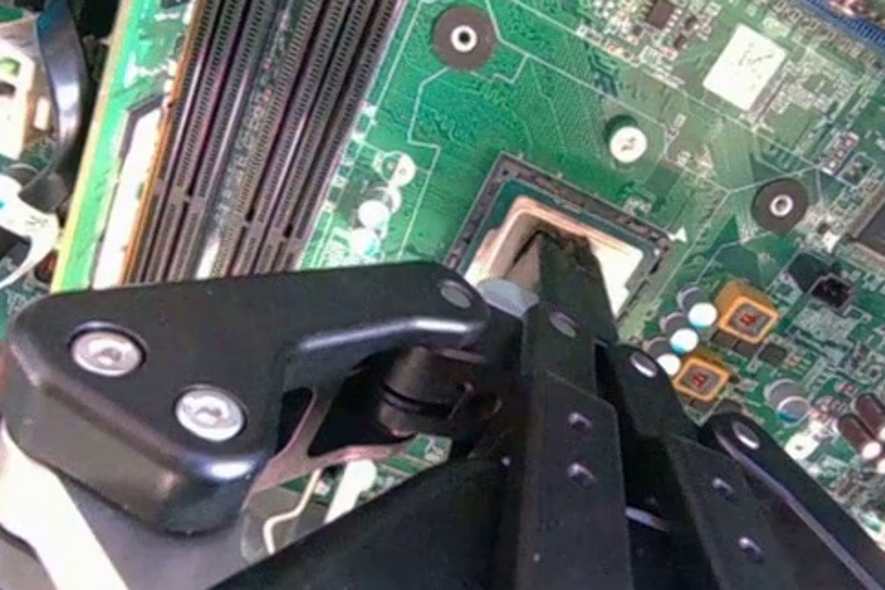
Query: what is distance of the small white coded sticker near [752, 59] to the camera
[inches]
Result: 5.5 in
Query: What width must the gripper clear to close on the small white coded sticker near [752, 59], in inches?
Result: 0.4 in
